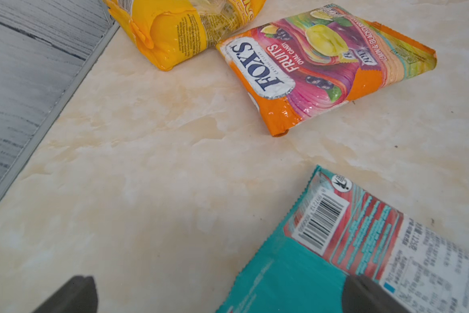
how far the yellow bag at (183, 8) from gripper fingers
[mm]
235 mm
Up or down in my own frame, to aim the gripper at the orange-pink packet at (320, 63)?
up
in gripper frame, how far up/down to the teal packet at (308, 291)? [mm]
43 mm down
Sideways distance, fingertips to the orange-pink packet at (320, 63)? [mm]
96 mm to the right
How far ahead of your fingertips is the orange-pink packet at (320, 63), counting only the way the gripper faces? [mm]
171 mm
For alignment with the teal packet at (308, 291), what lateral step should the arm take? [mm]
50 mm to the right
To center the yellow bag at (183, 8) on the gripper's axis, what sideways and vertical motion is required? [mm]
26 mm to the left; 68 mm up
